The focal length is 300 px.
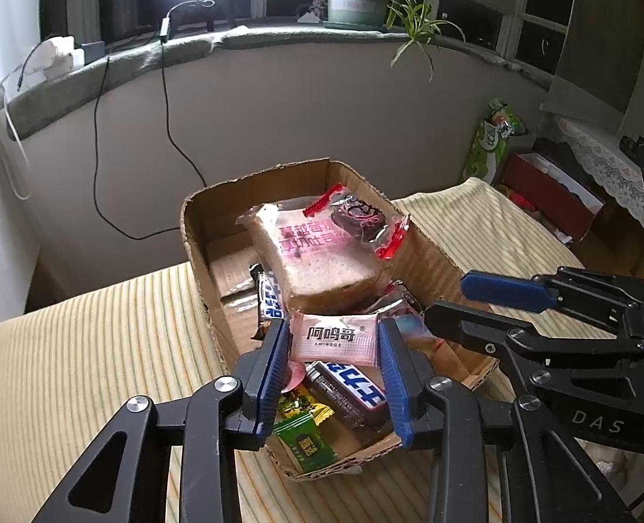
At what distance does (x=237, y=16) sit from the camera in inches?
34.95

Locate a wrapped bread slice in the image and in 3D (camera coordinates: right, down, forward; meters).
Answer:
(320, 252), at (-0.002, -0.007, 0.241)

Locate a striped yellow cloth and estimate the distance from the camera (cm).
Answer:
[94, 340], 21.4 cm

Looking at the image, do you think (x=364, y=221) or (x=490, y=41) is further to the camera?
(x=490, y=41)

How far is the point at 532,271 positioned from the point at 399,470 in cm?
27.4

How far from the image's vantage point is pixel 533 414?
0.058 m

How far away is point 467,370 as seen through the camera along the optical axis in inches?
8.42

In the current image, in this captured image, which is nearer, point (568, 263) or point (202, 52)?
point (568, 263)

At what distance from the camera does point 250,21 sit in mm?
855

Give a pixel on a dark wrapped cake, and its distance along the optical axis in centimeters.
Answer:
(359,213), 23.3 centimeters

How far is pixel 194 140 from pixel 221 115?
0.067m

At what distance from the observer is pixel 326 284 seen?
21.9 centimetres

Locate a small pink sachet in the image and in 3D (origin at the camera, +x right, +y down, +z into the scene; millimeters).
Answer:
(332, 339), at (4, 32, 120)

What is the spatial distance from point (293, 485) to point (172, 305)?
18.5cm

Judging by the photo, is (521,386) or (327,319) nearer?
(521,386)

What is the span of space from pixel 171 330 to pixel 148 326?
25mm

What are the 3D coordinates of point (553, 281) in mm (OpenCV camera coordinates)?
(128, 13, 132)

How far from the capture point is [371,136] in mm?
645

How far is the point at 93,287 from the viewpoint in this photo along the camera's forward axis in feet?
1.861

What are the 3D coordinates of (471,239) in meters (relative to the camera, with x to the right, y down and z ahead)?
(0.179, -0.025, 0.332)

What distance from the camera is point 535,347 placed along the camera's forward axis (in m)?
0.088
